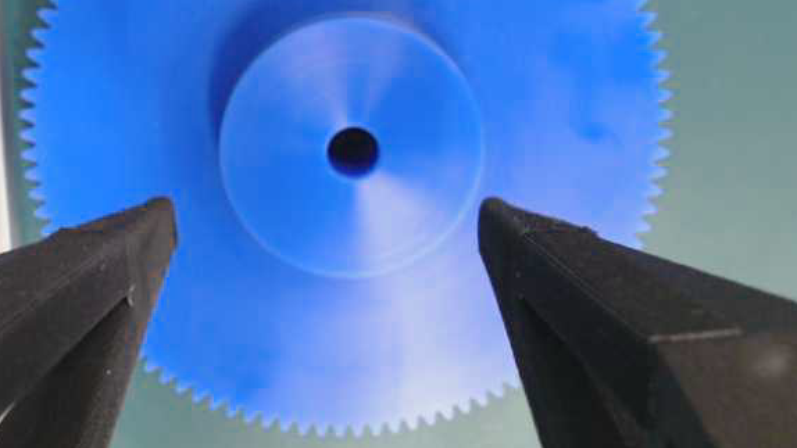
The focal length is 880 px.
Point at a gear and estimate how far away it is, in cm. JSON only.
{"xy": [343, 147], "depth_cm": 20.5}
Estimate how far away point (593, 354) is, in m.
0.107
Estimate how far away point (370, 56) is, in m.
0.196
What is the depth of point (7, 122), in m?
0.212
